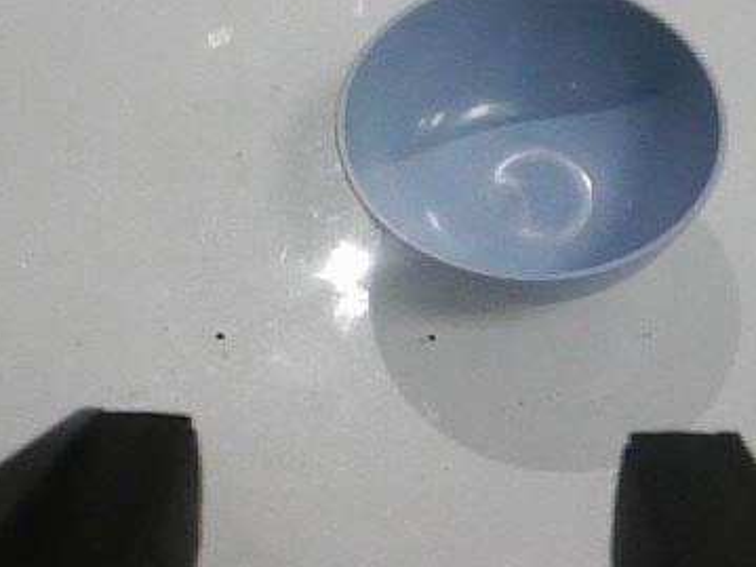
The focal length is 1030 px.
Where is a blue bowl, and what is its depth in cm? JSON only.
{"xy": [531, 138], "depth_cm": 41.0}
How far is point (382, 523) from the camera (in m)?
0.342
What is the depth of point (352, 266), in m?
0.394
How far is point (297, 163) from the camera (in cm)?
42.0
